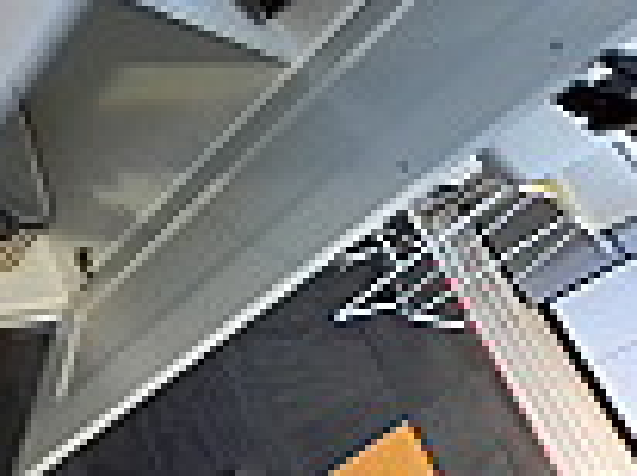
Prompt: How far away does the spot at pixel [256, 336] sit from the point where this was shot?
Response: 1.63 metres

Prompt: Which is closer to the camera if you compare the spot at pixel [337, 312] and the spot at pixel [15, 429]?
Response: the spot at pixel [15, 429]

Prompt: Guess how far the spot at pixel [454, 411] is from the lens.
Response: 2.18 metres

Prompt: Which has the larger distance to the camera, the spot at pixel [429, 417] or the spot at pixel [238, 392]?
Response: the spot at pixel [429, 417]

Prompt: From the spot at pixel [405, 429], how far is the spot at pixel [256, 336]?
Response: 0.65 metres

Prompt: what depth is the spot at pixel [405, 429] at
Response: 1.88 metres

